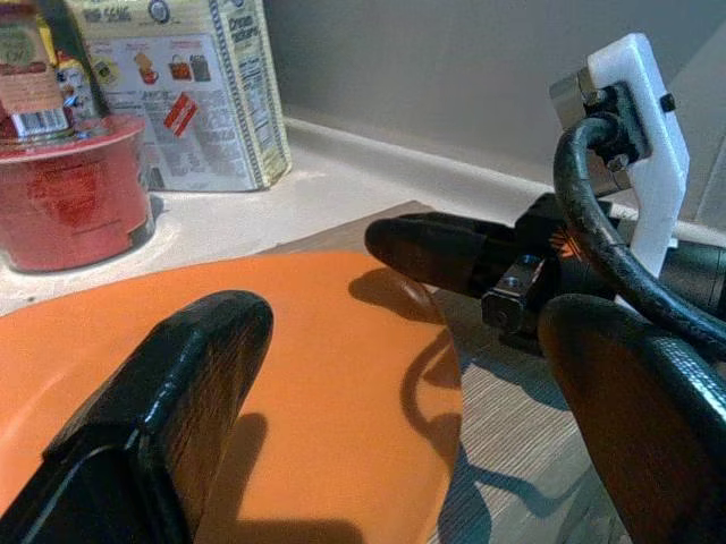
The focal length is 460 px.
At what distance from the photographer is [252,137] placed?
1.342ft

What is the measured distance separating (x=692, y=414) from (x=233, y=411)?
0.240ft

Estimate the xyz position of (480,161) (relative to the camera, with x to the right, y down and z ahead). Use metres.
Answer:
(0.087, -0.085, 0.356)

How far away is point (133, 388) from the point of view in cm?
6.2

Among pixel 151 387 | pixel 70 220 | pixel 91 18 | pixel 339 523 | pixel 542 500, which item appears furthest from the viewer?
pixel 91 18

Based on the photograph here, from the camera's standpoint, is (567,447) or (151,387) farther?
(567,447)

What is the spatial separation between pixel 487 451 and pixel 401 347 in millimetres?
61

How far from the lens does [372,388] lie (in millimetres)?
197

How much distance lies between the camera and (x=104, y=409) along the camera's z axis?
0.059 metres

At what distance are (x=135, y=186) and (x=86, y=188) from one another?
36mm

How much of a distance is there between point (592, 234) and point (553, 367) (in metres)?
0.029

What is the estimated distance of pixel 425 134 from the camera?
392mm

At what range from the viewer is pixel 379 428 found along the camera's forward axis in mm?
176

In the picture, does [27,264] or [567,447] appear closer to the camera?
[567,447]

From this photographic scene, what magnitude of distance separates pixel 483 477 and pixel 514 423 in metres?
0.030

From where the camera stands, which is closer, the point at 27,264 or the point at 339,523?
the point at 339,523

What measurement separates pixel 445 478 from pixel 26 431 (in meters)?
0.166

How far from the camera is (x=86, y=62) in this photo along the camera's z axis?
15.71 inches

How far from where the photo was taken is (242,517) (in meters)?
0.144

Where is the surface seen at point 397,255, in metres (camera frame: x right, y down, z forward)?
(0.013, -0.007, 0.208)

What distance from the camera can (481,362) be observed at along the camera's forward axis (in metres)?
0.215

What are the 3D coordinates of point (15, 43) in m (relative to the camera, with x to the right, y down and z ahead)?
(-0.218, -0.140, 0.280)

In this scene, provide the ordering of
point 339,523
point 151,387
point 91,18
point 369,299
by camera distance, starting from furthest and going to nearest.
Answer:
point 91,18 → point 369,299 → point 339,523 → point 151,387
